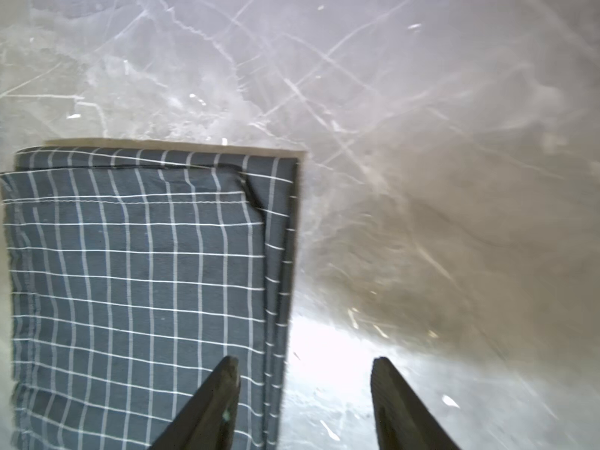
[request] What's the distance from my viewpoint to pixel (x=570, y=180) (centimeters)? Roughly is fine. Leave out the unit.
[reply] 11
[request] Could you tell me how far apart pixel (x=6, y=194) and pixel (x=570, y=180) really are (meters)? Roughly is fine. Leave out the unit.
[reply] 0.35
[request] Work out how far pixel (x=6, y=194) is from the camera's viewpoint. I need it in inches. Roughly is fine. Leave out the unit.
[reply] 7
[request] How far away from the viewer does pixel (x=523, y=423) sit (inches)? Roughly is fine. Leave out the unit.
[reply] 4
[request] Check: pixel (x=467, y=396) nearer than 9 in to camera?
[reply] yes
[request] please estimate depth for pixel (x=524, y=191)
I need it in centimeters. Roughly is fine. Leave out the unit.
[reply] 11
